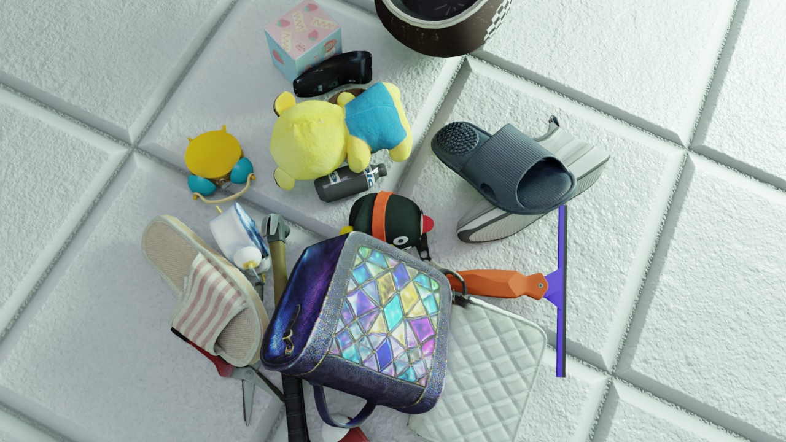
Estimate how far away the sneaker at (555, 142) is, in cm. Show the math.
Edge pixels: (568, 132), (469, 243)
Real size parallel to the image plane ≈ 22.6 cm
Size in pixels = sqrt((568 - 469)^2 + (243 - 132)^2) = 149 px
Focal length ≈ 560 px
Distance from the camera = focal length * real size / size in pixels = 560 * 22.6 / 149 = 84.9 cm
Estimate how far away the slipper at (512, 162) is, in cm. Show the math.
Edge pixels: (455, 121), (556, 208)
Real size parallel to the image plane ≈ 19.0 cm
Size in pixels = sqrt((556 - 455)^2 + (208 - 121)^2) = 133 px
Distance from the camera = focal length * real size / size in pixels = 560 * 19.0 / 133 = 80.0 cm
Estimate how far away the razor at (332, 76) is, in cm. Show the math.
Edge pixels: (292, 83), (371, 64)
Real size parallel to the image plane ≈ 13.0 cm
Size in pixels = sqrt((371 - 292)^2 + (83 - 64)^2) = 81 px
Distance from the camera = focal length * real size / size in pixels = 560 * 13.0 / 81 = 89.9 cm
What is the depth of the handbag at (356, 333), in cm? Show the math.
Edge pixels: (274, 311), (446, 372)
Real size parallel to the image plane ≈ 23.0 cm
Size in pixels = sqrt((446 - 274)^2 + (372 - 311)^2) = 182 px
Distance from the camera = focal length * real size / size in pixels = 560 * 23.0 / 182 = 70.8 cm
